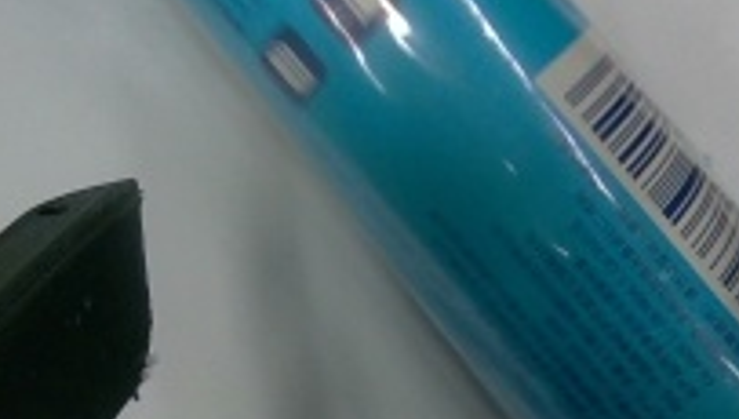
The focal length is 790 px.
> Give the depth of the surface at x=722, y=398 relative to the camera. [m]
0.13
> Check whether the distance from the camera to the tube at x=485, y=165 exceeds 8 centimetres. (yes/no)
Yes.
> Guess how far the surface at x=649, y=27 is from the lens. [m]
0.20
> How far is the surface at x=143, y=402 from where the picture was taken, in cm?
17
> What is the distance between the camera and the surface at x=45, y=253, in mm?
77
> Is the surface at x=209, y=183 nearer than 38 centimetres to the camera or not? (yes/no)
Yes.
